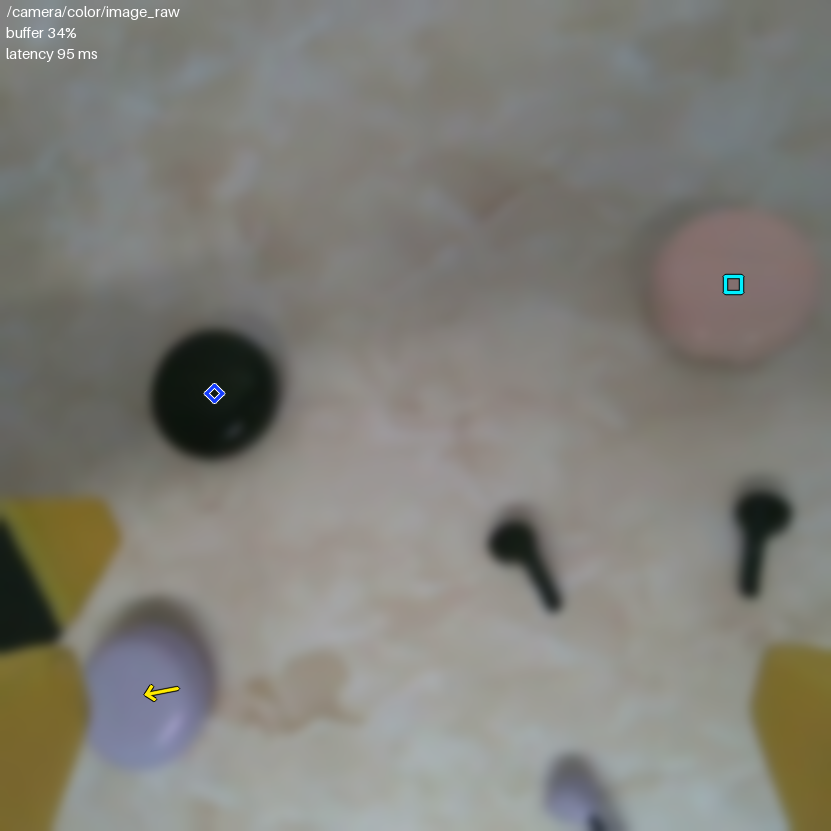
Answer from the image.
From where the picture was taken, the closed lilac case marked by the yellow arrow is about 9.4 inches away.
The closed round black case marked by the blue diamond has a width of 1.9 inches.
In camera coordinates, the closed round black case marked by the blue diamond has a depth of 9.7 inches.
